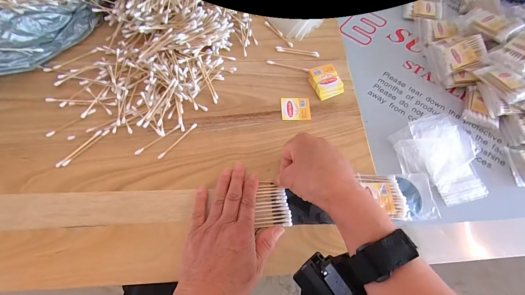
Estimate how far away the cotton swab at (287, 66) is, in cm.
41.0
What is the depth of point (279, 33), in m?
0.434
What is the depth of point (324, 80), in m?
0.386
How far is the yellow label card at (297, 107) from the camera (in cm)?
37.8
